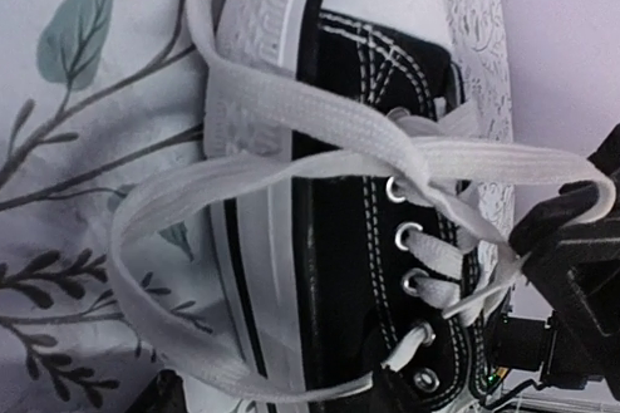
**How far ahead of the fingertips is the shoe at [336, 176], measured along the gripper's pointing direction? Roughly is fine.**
Around 2cm forward.

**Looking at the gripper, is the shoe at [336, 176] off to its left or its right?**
Right, as far as I can tell.

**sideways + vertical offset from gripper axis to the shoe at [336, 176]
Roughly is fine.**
Shift 1cm right and 5cm up.

